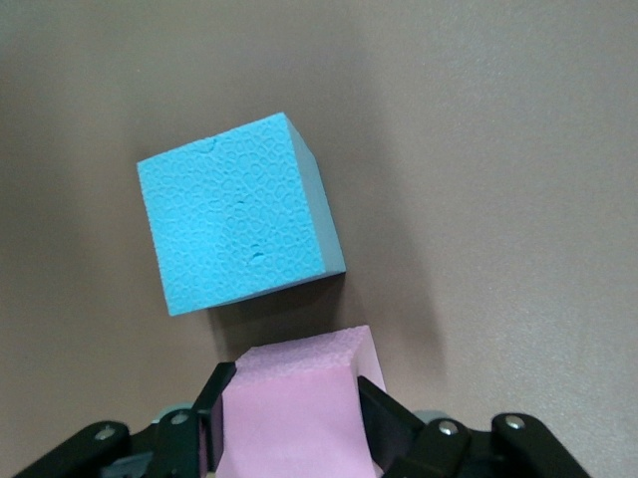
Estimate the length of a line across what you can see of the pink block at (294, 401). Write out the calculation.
Physical size ≈ 4.7 cm
Opposite edges: (222, 401), (358, 401)
Size in pixels = 358 − 222 = 136 px
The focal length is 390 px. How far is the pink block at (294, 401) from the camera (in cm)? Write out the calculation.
Distance from the camera = focal length × physical size ÷ size in pixels = 390 × 4.7 ÷ 136 = 13.5 cm
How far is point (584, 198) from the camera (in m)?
0.165
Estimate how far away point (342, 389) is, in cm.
13.0
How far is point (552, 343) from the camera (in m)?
0.164
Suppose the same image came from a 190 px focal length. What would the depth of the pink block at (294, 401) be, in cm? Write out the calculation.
Distance from the camera = focal length × physical size ÷ size in pixels = 190 × 4.7 ÷ 136 = 6.6 cm
